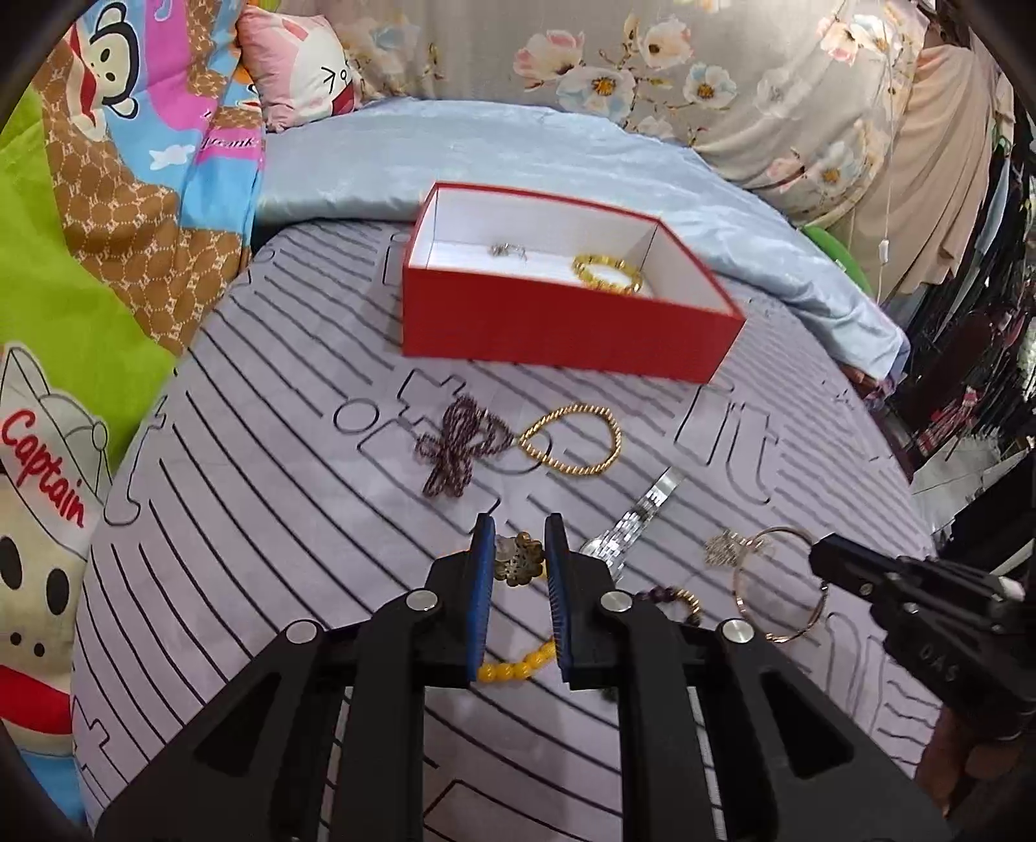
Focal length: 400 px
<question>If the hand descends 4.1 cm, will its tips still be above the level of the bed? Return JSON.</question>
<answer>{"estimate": true}</answer>
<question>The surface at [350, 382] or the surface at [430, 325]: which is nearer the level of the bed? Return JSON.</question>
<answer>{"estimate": "surface at [350, 382]"}</answer>
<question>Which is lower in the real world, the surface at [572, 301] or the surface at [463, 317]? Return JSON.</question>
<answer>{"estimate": "surface at [463, 317]"}</answer>
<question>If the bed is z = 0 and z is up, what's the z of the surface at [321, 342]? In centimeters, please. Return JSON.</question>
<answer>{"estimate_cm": 0.0}</answer>
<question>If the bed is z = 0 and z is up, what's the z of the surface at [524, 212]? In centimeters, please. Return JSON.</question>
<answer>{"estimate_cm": 3.7}</answer>
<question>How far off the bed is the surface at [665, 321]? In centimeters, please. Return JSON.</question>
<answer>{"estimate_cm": 5.1}</answer>
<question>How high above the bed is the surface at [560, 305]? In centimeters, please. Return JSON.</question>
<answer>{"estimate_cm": 5.0}</answer>
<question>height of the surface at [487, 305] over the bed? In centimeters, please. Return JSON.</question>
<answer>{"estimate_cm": 4.4}</answer>
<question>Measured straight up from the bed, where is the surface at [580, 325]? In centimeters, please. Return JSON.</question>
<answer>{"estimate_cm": 3.7}</answer>
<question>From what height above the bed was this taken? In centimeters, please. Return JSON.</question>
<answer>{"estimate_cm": 17.4}</answer>
